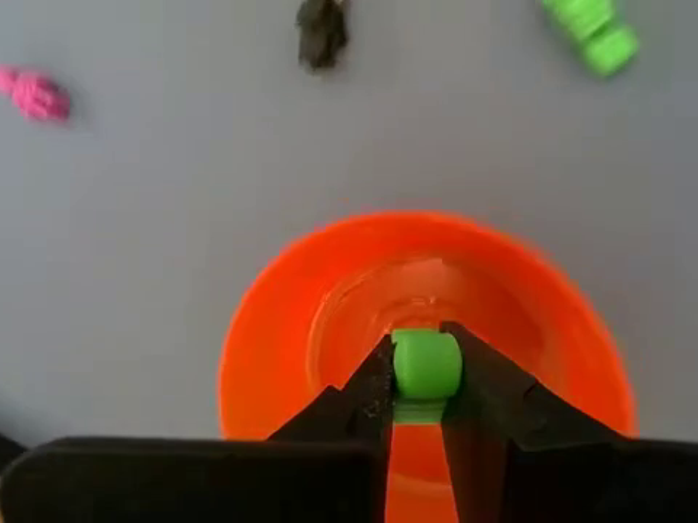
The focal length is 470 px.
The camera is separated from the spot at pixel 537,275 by 142mm.
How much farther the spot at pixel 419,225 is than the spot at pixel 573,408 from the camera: 81mm.
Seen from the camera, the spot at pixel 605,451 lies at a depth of 38mm.
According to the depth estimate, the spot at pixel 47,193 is 225mm from the camera.
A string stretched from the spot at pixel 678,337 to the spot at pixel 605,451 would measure 144mm.
